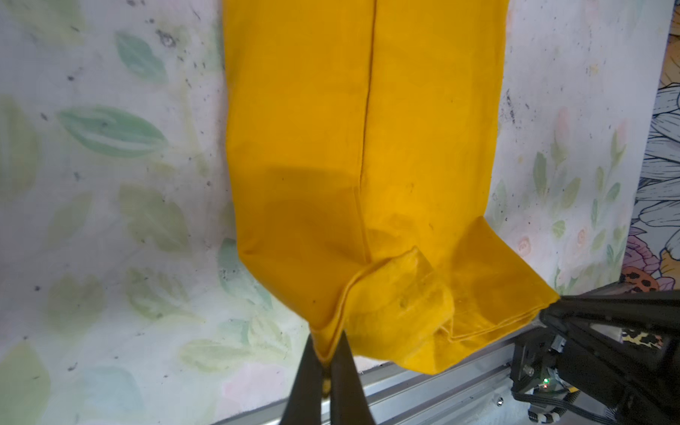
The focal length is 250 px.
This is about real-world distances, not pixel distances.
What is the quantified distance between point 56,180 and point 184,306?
0.248 feet

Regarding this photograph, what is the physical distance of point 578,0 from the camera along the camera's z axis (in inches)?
10.96

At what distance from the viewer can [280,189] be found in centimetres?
13.7

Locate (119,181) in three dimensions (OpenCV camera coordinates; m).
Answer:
(-0.100, -0.013, 0.109)

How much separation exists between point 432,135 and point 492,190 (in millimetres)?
104

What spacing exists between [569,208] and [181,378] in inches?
17.47

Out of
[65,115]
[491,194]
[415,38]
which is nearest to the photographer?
[65,115]

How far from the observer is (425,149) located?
0.618 feet

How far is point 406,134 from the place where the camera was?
0.177 meters

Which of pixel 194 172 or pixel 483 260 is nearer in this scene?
pixel 194 172

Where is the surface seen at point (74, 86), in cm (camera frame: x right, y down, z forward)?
(-10.9, -4.9, 9.6)

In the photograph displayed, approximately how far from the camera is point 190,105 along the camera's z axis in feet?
0.384

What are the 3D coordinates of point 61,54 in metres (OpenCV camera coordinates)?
(-0.111, -0.059, 0.093)

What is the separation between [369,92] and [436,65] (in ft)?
0.204

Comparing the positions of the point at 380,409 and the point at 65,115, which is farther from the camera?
the point at 380,409

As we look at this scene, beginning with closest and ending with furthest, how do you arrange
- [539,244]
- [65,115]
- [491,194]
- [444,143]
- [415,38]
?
1. [65,115]
2. [415,38]
3. [444,143]
4. [491,194]
5. [539,244]

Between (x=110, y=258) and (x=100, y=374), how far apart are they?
0.176 feet

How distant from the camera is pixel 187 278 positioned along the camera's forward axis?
129 mm

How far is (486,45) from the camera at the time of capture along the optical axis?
7.96 inches

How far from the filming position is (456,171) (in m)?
0.210

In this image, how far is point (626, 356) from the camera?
0.172m

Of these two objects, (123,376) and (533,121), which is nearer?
(123,376)

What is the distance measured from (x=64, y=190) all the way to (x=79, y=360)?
7.4 cm
